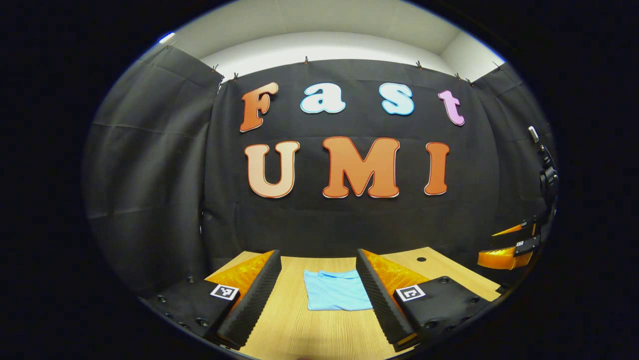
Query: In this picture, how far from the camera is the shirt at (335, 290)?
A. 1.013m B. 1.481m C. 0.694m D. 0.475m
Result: D. 0.475m
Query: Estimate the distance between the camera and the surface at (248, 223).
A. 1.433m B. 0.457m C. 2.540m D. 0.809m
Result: D. 0.809m
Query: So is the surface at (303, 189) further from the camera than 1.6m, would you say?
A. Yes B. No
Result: B. No
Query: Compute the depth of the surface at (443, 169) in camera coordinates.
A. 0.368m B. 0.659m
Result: B. 0.659m
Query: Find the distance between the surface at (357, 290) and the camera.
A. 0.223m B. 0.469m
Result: B. 0.469m
